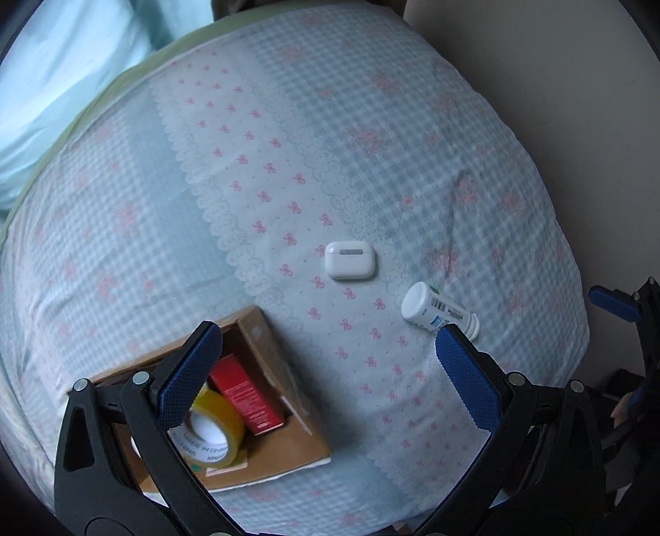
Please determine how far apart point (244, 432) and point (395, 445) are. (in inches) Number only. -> 8.4
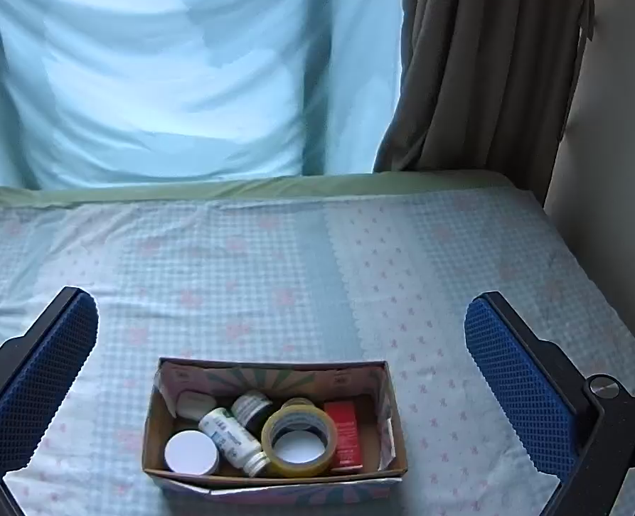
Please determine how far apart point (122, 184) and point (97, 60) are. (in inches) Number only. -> 16.3
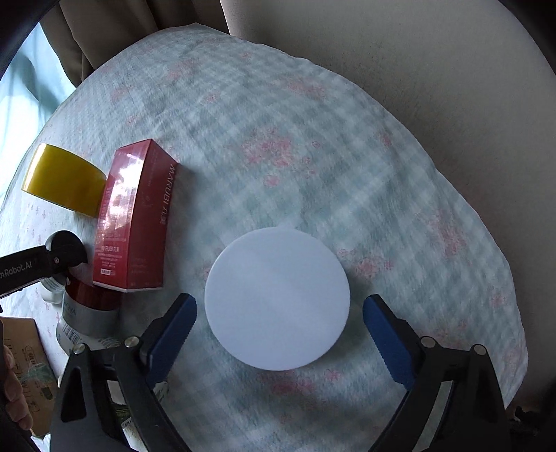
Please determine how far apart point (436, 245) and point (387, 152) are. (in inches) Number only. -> 3.3
